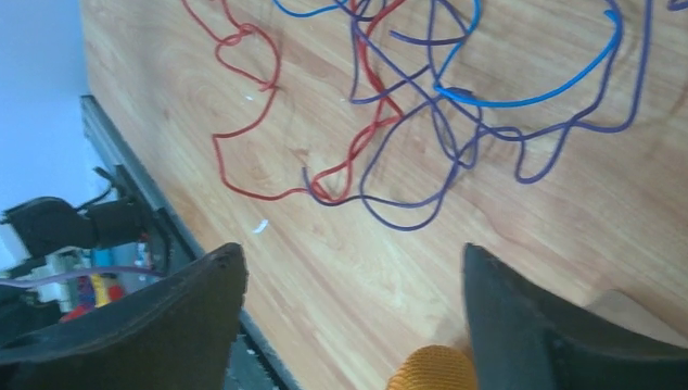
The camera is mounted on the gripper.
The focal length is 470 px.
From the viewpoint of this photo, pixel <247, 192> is 39.9 cm away.
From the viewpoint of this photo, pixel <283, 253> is 37.2 cm away.
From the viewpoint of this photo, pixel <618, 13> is 14.8 cm away.
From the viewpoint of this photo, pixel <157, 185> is 59.7 cm away.
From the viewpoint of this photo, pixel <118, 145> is 71.8 cm away.
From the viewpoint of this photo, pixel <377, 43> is 24.2 cm away.
